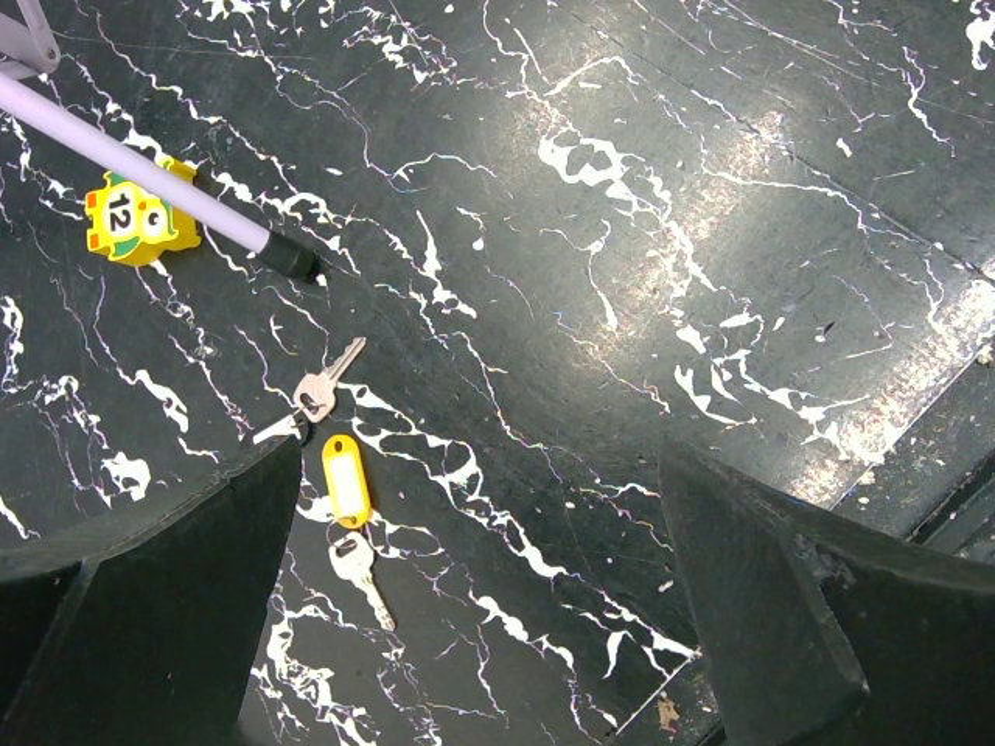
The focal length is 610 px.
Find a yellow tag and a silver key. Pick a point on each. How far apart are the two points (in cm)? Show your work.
Yellow tag: pixel (345, 476), depth ≈ 31.6 cm
Silver key: pixel (358, 568), depth ≈ 31.5 cm
Offset across the image ≈ 4.8 cm
Depth offset = 31.6 - 31.5 = 0.1 cm
Total distance = √(offset across the image² + depth offset²) = √(4.8² + 0.1²) = 4.8 cm
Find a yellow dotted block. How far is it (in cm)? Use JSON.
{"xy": [137, 218], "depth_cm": 35.1}
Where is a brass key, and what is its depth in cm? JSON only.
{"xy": [314, 393], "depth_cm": 32.8}
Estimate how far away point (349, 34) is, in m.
0.33
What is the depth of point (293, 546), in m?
0.33
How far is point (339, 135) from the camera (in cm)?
33.0
